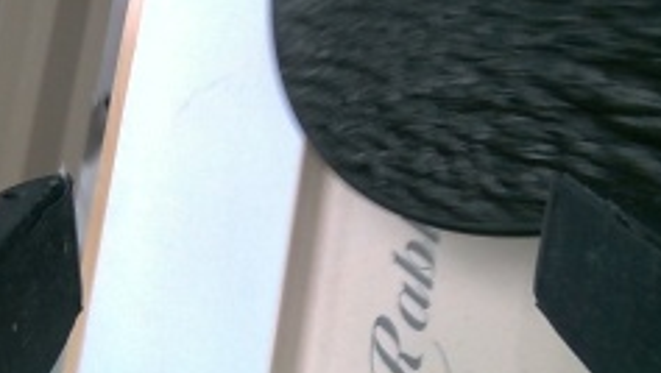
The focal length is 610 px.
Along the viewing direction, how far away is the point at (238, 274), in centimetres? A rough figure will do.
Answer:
26 cm
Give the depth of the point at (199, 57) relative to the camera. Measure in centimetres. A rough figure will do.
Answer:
33 cm
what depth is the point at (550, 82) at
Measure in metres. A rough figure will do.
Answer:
0.15 m
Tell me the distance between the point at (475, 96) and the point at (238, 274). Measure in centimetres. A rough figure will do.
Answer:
14 cm
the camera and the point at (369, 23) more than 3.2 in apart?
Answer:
Yes
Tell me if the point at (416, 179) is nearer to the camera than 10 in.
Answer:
Yes
